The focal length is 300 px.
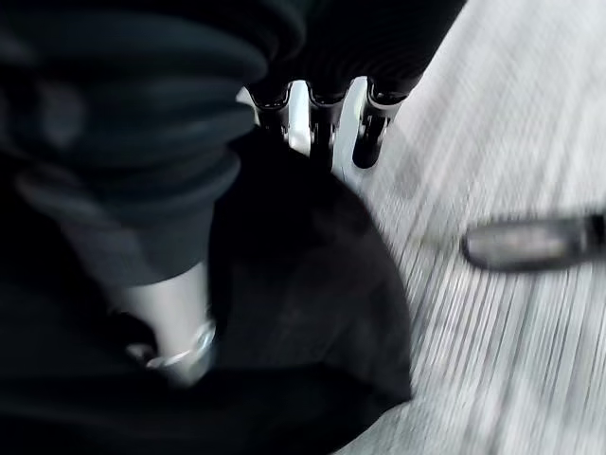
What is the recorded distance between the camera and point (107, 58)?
0.039 m

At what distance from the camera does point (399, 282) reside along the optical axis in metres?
0.244

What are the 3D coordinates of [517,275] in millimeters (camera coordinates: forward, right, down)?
(263, 201, 29)

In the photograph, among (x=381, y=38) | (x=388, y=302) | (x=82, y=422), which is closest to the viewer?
(x=381, y=38)

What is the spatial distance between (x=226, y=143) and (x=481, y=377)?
0.947 feet

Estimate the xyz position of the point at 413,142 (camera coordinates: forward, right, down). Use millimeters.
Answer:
(317, 132, -105)

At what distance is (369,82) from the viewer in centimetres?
12.3

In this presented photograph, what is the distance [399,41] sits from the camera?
0.087m

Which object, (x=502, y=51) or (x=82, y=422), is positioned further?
(x=502, y=51)

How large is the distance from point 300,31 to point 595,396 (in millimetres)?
331

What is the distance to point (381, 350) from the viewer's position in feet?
0.717

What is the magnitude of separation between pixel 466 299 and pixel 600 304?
100 millimetres

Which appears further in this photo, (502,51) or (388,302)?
(502,51)

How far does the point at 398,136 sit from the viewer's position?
12.56 inches

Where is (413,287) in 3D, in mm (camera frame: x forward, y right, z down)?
(276, 115, 42)

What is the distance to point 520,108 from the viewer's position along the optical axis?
0.299 meters

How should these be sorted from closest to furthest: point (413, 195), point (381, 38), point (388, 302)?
point (381, 38)
point (388, 302)
point (413, 195)

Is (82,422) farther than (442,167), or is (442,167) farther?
(442,167)

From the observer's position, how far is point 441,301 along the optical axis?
0.272 meters

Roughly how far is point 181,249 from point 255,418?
0.482ft

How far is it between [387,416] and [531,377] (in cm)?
12.1

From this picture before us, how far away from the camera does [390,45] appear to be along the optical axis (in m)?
0.088

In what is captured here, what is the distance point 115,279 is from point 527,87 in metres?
0.402
